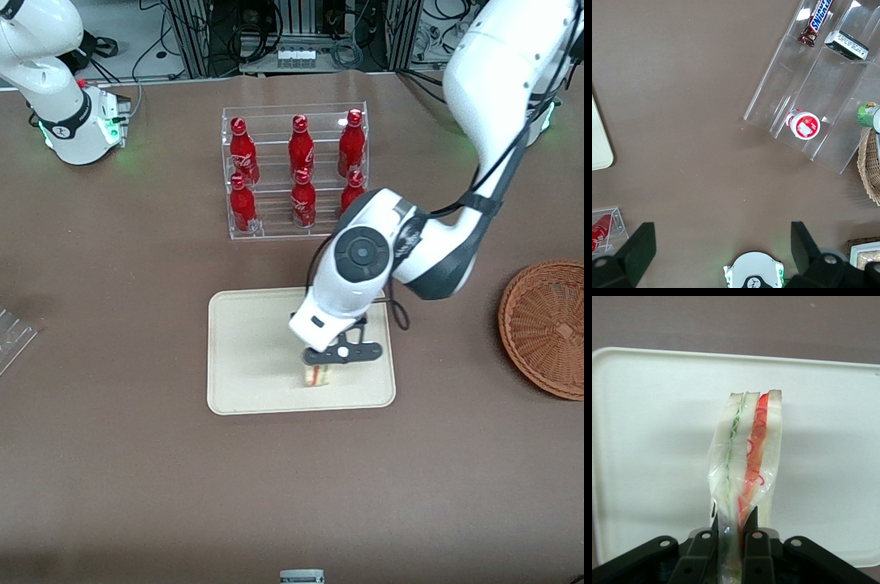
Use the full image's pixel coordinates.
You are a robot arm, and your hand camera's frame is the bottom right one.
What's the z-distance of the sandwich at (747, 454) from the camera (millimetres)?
149 mm or so.
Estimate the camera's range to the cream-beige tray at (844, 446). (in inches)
It's 10.9 in away.
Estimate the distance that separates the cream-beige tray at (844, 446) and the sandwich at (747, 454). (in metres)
My estimate is 0.179 m.
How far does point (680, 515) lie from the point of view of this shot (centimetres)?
28.3 cm.
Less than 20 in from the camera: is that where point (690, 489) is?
yes
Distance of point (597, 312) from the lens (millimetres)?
244 mm from the camera.
